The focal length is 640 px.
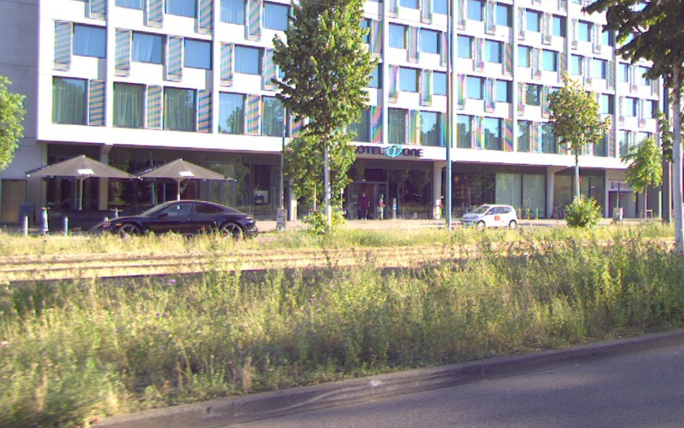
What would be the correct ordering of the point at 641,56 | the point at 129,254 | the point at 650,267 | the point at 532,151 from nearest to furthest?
the point at 650,267 → the point at 641,56 → the point at 129,254 → the point at 532,151

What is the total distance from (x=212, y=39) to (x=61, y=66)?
820 cm

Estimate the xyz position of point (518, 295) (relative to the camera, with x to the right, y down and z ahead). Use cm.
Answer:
(180, 80, 642)

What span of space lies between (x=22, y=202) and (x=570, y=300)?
1312 inches

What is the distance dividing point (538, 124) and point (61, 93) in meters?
33.6

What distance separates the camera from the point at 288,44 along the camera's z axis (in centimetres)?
1720

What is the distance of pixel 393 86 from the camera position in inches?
1705

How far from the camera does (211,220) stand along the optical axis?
17218 millimetres

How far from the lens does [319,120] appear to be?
18723 millimetres

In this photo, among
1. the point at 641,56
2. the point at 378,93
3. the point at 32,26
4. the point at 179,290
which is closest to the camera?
the point at 179,290

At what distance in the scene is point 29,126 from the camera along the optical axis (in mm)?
35330

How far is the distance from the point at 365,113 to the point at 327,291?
36.0 m

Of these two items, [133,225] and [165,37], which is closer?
[133,225]

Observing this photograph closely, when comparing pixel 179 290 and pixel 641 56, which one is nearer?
pixel 179 290

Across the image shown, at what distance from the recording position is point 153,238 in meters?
15.8

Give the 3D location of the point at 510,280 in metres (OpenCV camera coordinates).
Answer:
(2.18, 0.82, 8.13)

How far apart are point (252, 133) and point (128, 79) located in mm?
7440

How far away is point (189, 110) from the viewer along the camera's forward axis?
37364mm

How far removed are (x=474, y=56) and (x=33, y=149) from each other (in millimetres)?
29555

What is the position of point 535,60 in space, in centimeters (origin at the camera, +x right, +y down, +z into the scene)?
(1540, -1170, 4919)

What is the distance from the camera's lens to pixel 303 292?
7.63 m

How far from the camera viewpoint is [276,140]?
39415 mm

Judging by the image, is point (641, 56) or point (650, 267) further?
point (641, 56)
